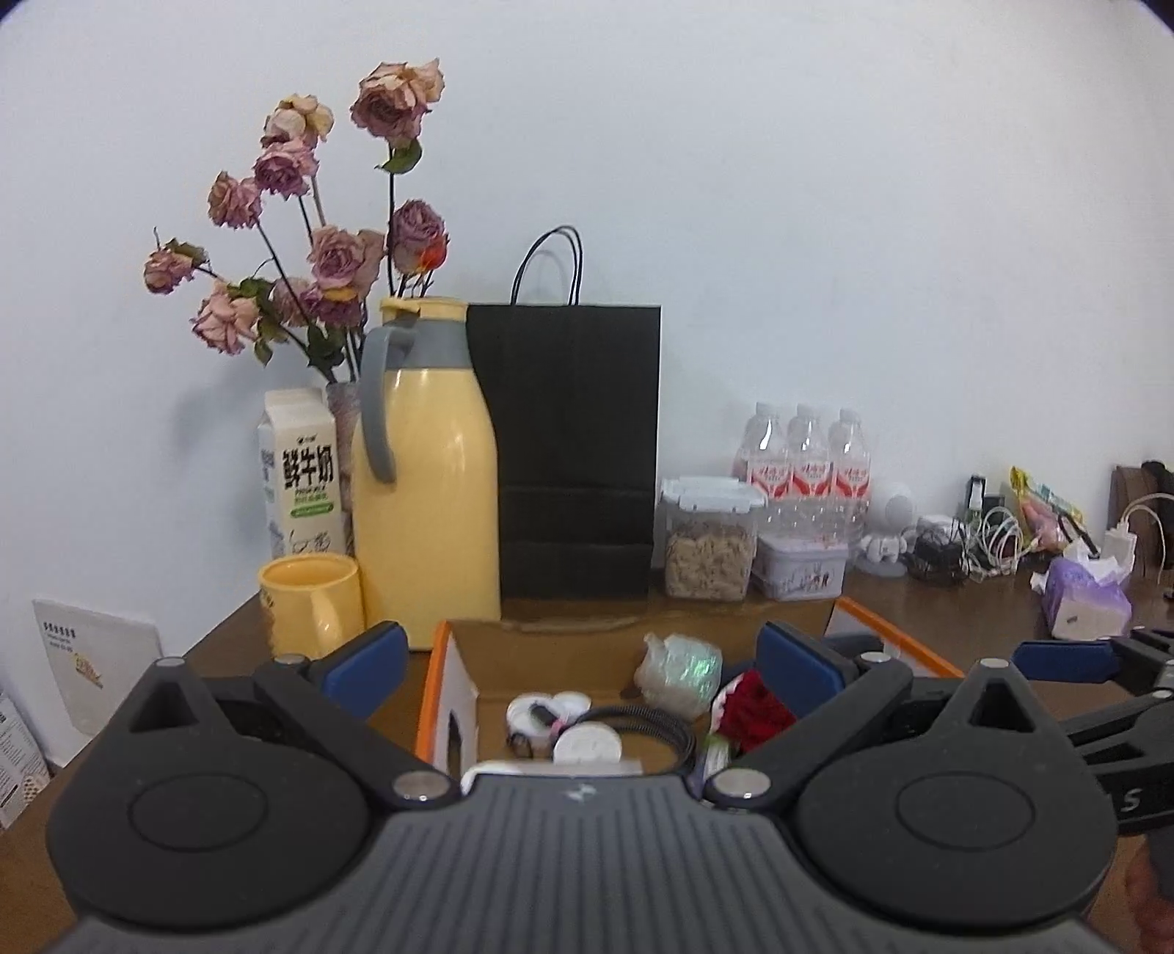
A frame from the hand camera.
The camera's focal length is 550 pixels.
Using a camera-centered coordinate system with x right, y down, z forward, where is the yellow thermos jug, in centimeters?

(-13.1, -3.5, 44.0)

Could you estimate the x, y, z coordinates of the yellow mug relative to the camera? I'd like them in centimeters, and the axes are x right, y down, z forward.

(-21.9, 8.6, 39.7)

